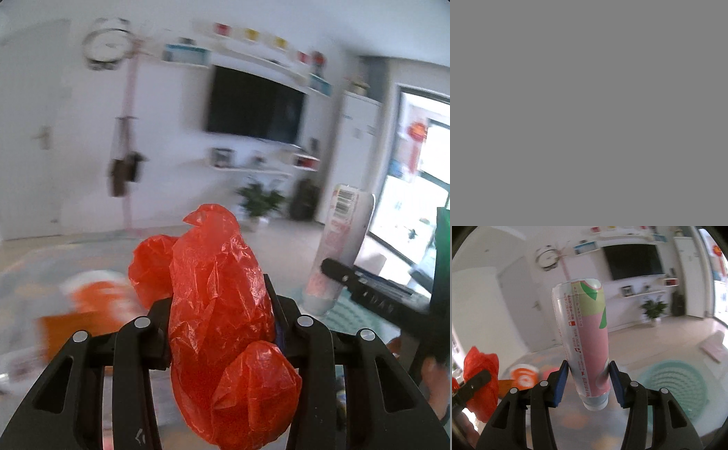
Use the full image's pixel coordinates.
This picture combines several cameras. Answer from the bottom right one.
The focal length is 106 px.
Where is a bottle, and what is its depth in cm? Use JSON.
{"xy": [586, 343], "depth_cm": 8.5}
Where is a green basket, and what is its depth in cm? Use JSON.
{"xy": [674, 386], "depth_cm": 29.3}
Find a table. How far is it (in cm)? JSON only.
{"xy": [573, 421], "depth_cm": 17.4}
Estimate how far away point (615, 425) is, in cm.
15.0
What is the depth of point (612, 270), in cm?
140.3
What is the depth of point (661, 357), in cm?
106.3
